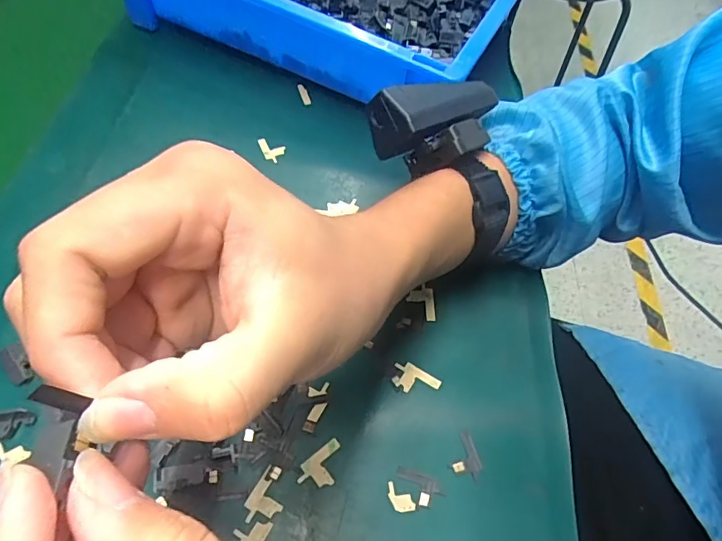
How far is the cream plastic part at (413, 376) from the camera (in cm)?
27.2
